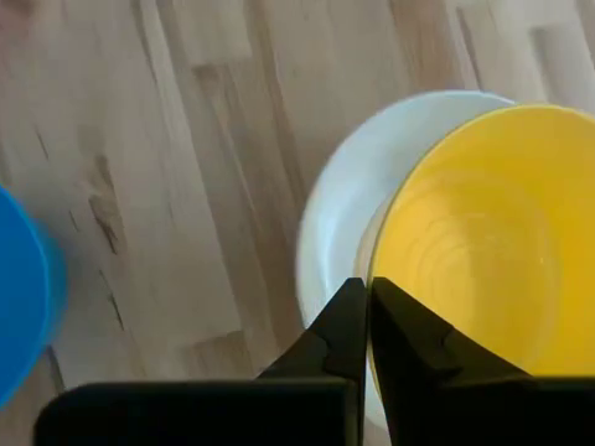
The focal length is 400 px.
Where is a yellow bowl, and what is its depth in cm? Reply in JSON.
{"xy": [531, 245], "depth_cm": 15.9}
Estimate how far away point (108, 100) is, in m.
0.209
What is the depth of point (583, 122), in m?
0.126
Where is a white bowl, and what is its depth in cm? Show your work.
Position in the image: (371, 162)
Endpoints: (297, 278), (453, 91)
Size in the image = √((453 − 297)² + (278 − 91)²) = 244 px
Physical size ≈ 10.9 cm
Depth = focal length × physical size / size in the image = 400 × 10.9 / 244 = 17.9 cm
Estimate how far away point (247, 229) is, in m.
0.218
